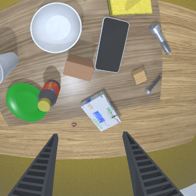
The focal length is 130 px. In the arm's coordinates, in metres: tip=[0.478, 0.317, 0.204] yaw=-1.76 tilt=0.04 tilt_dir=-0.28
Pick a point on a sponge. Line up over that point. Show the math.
Sponge: at (129, 1)
Spot straight below the gripper: (86, 74)
Offset right in the picture ~ 0.099 m
Offset up in the picture ~ 0.167 m
Picture right, in the arm's axes = (cos(yaw), sin(yaw)) = (cos(-1.76), sin(-1.76)) = (-0.188, -0.982)
Picture up, in the arm's axes = (-sin(yaw), cos(yaw)) = (0.982, -0.188)
Move = offset right * picture right + offset up * picture up = 0.099 * (-0.188, -0.982) + 0.167 * (0.982, -0.188) = (0.145, -0.129) m
New position = tip + move = (0.478, 0.317) + (0.145, -0.129) = (0.623, 0.188) m
Length of the move = sqrt(0.145**2 + (-0.129)**2) = 0.194 m
Lined up before moving (within 0.02 m)? 0.194 >= 0.02, so no
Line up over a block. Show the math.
Block: at (139, 76)
Spot straight below the gripper: (86, 74)
Offset right in the picture ~ 0.146 m
Offset up in the picture ~ -0.026 m
Picture right, in the arm's axes = (cos(yaw), sin(yaw)) = (cos(-1.76), sin(-1.76)) = (-0.188, -0.982)
Picture up, in the arm's axes = (-sin(yaw), cos(yaw)) = (0.982, -0.188)
Move = offset right * picture right + offset up * picture up = 0.146 * (-0.188, -0.982) + (-0.026) * (0.982, -0.188) = (-0.053, -0.138) m
New position = tip + move = (0.478, 0.317) + (-0.053, -0.138) = (0.425, 0.179) m
Length of the move = sqrt((-0.053)**2 + (-0.138)**2) = 0.148 m
Lined up before moving (within 0.02 m)? 0.148 >= 0.02, so no
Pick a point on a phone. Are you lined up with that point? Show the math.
Phone: at (111, 44)
Spot straight below the gripper: (86, 74)
Offset right in the picture ~ 0.067 m
Offset up in the picture ~ 0.057 m
Picture right, in the arm's axes = (cos(yaw), sin(yaw)) = (cos(-1.76), sin(-1.76)) = (-0.188, -0.982)
Picture up, in the arm's axes = (-sin(yaw), cos(yaw)) = (0.982, -0.188)
Move = offset right * picture right + offset up * picture up = 0.067 * (-0.188, -0.982) + 0.057 * (0.982, -0.188) = (0.043, -0.077) m
New position = tip + move = (0.478, 0.317) + (0.043, -0.077) = (0.521, 0.240) m
Length of the move = sqrt(0.043**2 + (-0.077)**2) = 0.088 m
Lined up (within 0.02 m)? 0.088 >= 0.02, so no
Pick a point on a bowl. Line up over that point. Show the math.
Bowl: at (55, 27)
Spot straight below the gripper: (86, 74)
Offset right in the picture ~ -0.073 m
Offset up in the picture ~ 0.104 m
Picture right, in the arm's axes = (cos(yaw), sin(yaw)) = (cos(-1.76), sin(-1.76)) = (-0.188, -0.982)
Picture up, in the arm's axes = (-sin(yaw), cos(yaw)) = (0.982, -0.188)
Move = offset right * picture right + offset up * picture up = -0.073 * (-0.188, -0.982) + 0.104 * (0.982, -0.188) = (0.116, 0.052) m
New position = tip + move = (0.478, 0.317) + (0.116, 0.052) = (0.594, 0.369) m
Length of the move = sqrt(0.116**2 + 0.052**2) = 0.127 m
Lined up before moving (within 0.02 m)? 0.127 >= 0.02, so no
